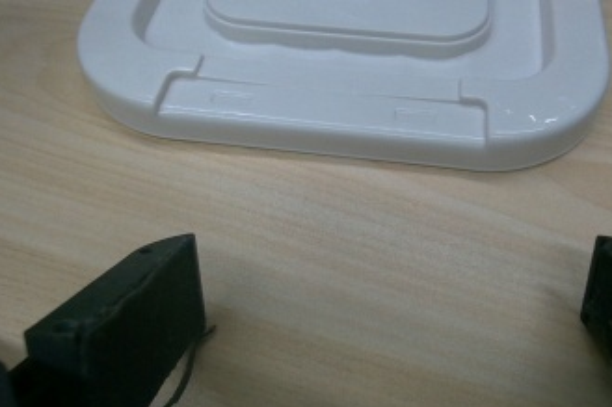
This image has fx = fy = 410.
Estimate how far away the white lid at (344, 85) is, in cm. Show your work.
True size ≈ 14.8 cm
Opposite edges: (93, 85), (605, 85)
Apparent size = 605 - 93 = 512 px
Depth = focal length · true size / apparent size = 410 · 14.8 / 512 = 11.9 cm
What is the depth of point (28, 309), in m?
0.100
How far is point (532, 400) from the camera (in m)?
0.090
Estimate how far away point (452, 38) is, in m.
0.128
